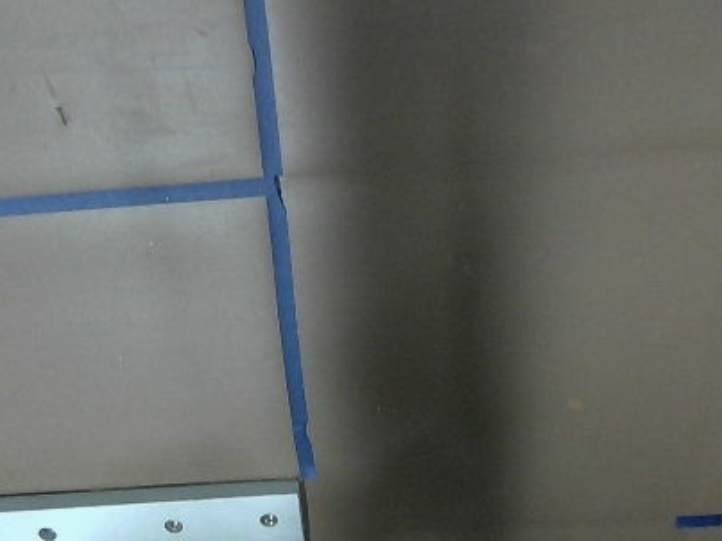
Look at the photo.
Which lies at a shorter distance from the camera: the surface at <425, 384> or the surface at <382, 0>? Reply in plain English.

Looks like the surface at <382, 0>.

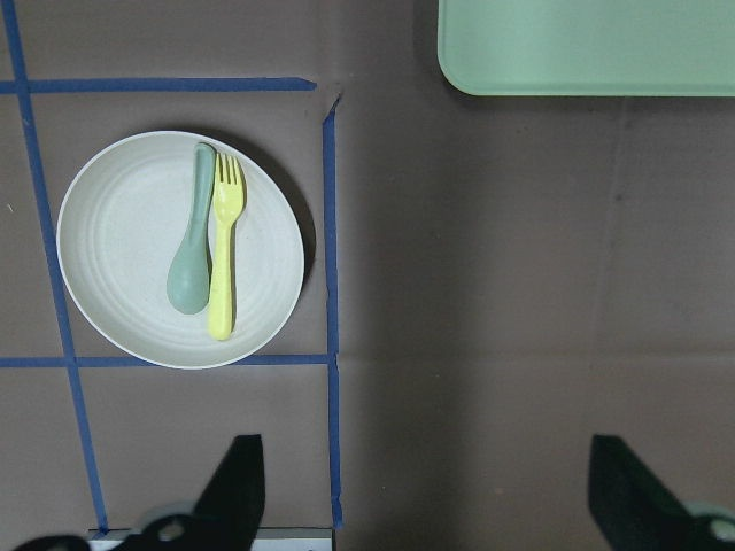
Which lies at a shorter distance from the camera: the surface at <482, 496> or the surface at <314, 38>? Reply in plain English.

Looks like the surface at <314, 38>.

